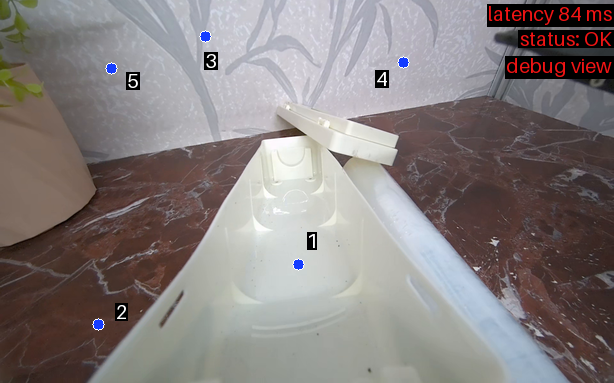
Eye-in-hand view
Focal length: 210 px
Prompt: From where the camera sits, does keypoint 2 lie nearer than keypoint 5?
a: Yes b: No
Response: a

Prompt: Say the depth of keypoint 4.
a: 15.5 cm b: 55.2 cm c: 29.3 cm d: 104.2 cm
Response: b

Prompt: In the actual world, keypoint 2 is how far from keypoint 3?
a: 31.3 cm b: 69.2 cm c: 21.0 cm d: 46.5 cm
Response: d

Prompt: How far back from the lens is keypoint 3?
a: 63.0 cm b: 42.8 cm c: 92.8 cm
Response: b

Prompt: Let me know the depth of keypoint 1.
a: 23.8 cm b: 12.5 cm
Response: a

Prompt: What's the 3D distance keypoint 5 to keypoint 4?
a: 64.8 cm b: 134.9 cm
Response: a

